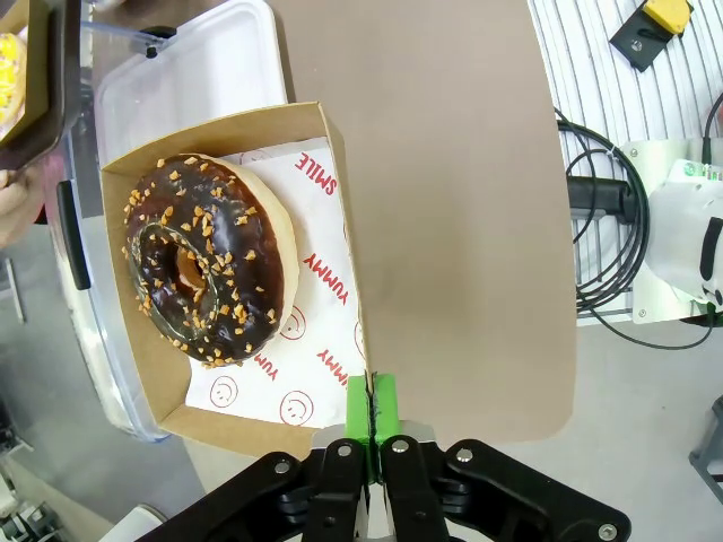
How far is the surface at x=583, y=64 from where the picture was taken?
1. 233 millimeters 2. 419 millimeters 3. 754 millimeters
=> 2
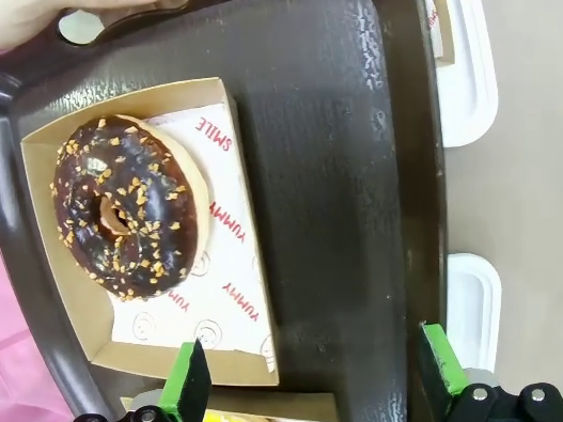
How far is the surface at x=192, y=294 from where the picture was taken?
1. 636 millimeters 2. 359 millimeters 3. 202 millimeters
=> 3
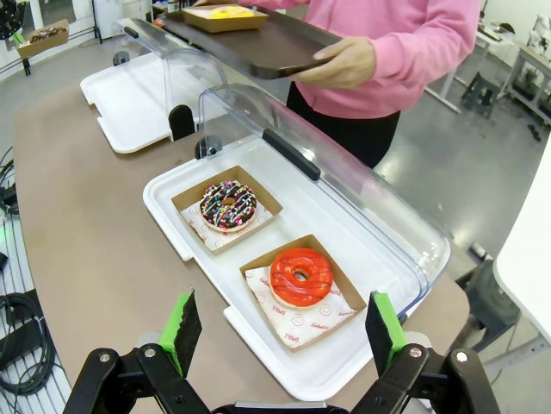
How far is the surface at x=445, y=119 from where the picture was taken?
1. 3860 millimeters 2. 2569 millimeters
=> 2
